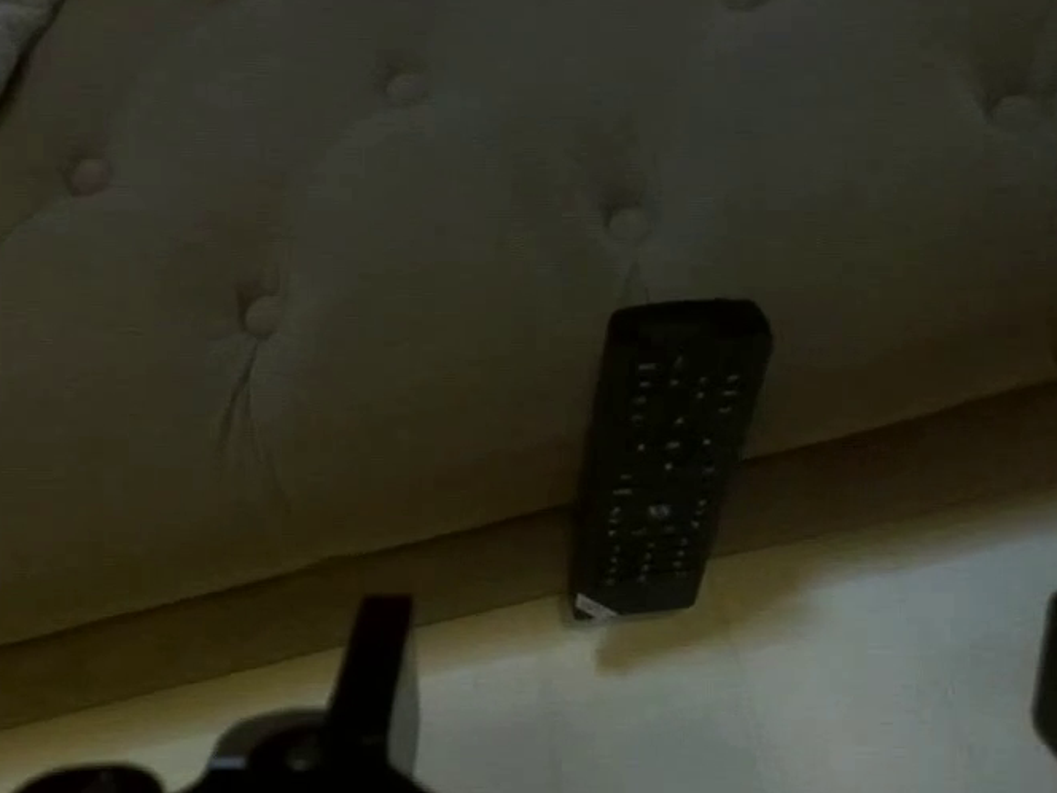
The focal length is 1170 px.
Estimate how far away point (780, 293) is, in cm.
44.3
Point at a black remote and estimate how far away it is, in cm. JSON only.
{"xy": [670, 464], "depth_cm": 41.7}
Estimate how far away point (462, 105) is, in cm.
52.0
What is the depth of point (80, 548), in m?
0.47
